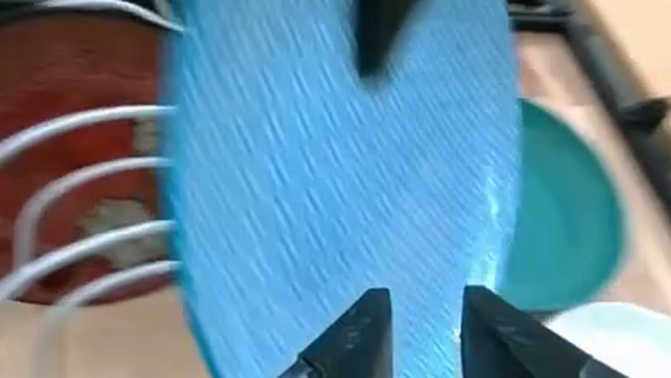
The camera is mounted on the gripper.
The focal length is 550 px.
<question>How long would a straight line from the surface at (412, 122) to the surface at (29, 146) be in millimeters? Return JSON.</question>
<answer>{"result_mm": 242}</answer>
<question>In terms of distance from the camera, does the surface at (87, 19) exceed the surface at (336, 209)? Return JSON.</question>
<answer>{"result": true}</answer>
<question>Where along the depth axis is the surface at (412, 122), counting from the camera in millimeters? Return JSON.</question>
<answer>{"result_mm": 207}</answer>
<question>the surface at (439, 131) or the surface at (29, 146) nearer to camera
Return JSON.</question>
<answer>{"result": "surface at (439, 131)"}</answer>
